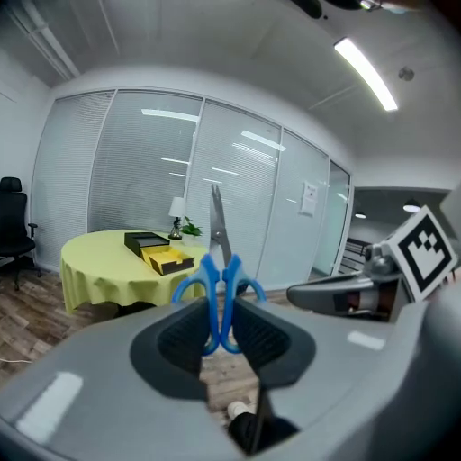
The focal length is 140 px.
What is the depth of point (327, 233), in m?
2.139
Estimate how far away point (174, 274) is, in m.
0.568
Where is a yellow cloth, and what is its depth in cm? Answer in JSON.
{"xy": [100, 269], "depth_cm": 45.6}
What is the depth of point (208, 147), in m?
1.382
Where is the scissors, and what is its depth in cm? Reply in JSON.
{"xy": [236, 279], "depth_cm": 10.7}
